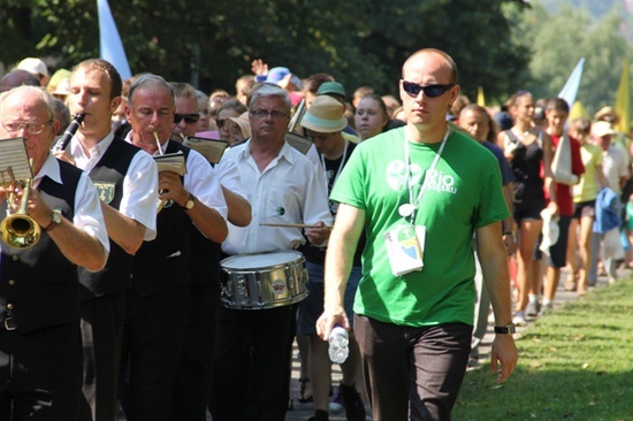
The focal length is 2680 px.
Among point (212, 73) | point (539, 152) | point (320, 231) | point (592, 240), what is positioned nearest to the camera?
point (320, 231)

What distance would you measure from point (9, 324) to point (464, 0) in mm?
65788

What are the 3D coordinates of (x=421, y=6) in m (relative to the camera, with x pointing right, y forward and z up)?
(2.83, 72.00, 5.48)

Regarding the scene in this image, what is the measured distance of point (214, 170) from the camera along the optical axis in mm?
13486

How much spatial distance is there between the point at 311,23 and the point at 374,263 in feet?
152

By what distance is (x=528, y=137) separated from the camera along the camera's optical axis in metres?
27.0

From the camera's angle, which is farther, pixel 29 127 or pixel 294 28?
pixel 294 28

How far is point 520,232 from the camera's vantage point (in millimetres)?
27582

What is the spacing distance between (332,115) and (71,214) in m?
8.54

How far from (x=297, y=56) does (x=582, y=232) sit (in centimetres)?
2362

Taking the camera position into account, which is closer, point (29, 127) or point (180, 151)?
point (29, 127)

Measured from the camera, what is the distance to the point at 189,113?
50.8 ft

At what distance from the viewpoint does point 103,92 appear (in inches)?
453

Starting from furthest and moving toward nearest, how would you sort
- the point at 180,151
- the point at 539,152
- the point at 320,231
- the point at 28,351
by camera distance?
1. the point at 539,152
2. the point at 320,231
3. the point at 180,151
4. the point at 28,351

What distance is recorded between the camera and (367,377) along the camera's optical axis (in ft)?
37.8

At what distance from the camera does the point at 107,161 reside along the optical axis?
37.4ft

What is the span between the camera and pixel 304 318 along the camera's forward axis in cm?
1823

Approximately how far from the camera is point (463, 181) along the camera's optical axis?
1116 centimetres

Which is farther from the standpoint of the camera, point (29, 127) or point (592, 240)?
point (592, 240)

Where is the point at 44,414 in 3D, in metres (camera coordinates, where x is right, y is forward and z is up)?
(-1.00, 9.84, -0.75)

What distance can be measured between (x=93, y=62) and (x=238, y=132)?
728 cm

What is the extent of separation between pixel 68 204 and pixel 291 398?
10.9 m

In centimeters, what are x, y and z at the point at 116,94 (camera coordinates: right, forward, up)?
(-87, 1171, 51)
